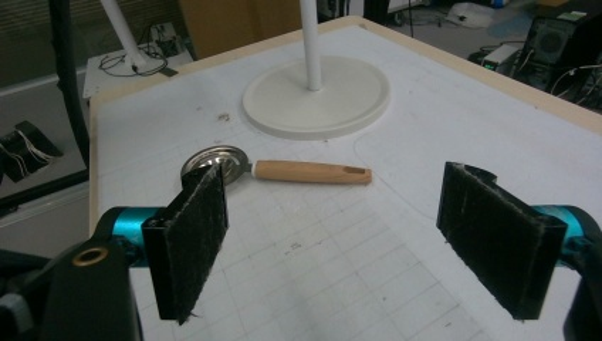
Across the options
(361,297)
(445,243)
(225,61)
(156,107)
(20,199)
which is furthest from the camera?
(20,199)

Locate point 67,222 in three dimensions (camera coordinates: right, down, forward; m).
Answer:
(-0.923, 0.208, 1.208)

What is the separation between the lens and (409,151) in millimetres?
342

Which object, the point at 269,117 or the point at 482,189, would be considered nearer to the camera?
the point at 482,189

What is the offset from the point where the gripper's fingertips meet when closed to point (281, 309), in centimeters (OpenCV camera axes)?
(-2.3, 9.8, 11.9)

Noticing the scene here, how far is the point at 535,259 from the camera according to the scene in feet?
0.21

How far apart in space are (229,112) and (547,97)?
42.2 centimetres

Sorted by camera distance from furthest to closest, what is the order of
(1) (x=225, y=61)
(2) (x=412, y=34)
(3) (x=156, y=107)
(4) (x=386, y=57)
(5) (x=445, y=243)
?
(2) (x=412, y=34)
(1) (x=225, y=61)
(4) (x=386, y=57)
(3) (x=156, y=107)
(5) (x=445, y=243)

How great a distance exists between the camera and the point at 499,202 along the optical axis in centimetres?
7.5

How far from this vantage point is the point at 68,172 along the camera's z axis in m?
1.46

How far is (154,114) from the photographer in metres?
0.47

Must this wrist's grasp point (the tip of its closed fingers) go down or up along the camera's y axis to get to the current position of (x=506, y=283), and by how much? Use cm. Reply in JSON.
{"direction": "down", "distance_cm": 2.1}

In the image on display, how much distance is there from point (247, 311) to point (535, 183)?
0.28 metres

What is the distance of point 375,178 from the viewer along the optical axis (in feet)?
1.04

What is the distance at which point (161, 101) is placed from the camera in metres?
0.49

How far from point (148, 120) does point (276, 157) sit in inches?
8.97

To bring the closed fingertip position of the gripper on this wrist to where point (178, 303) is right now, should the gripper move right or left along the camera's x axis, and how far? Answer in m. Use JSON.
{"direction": "left", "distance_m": 0.036}

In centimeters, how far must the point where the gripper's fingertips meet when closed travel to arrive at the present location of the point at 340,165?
20.4

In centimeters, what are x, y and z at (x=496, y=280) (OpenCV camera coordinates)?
(4.9, 2.8, 7.7)

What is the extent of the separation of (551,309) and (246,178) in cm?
27.9

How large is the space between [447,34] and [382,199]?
2.27m

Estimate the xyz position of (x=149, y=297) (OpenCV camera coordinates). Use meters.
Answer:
(-0.123, 0.104, 0.249)

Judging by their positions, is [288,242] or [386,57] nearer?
[288,242]

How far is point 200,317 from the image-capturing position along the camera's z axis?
0.765 feet

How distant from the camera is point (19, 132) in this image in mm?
1434

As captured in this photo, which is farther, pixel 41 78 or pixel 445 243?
pixel 41 78
